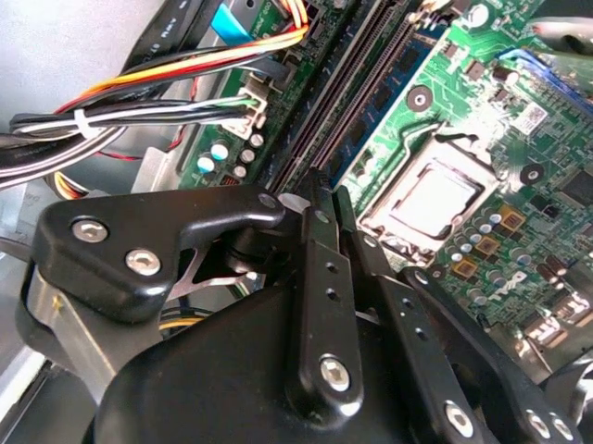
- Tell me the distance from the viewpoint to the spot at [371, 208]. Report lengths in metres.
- Roughly 0.193 metres.
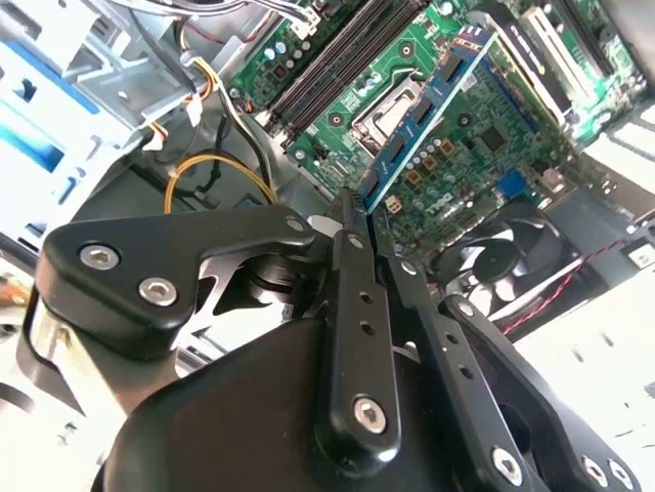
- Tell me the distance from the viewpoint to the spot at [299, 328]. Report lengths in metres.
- Roughly 0.088 metres.
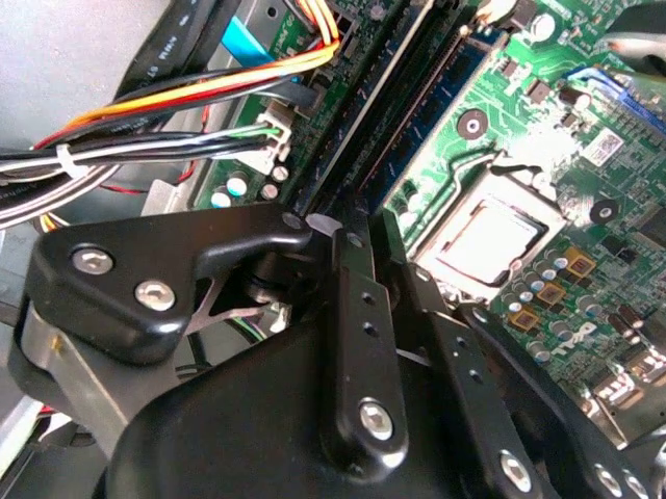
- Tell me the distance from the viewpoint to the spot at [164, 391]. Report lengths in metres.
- Roughly 0.066 metres.
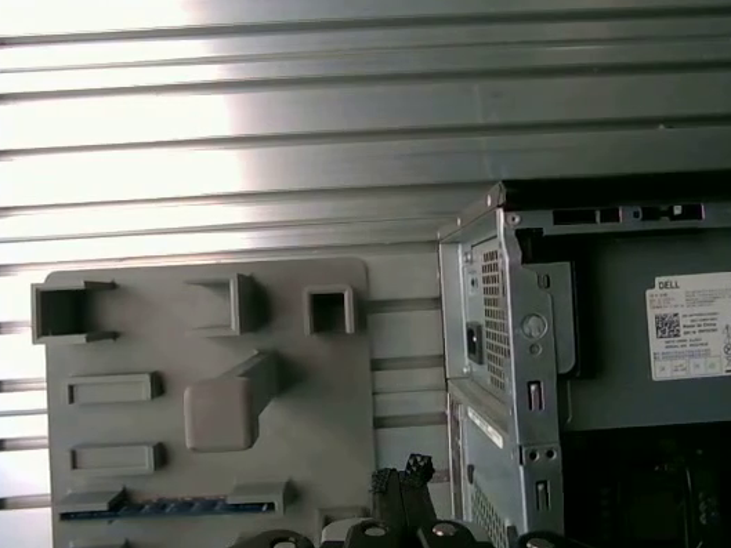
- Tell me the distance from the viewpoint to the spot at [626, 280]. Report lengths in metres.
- Roughly 0.223 metres.
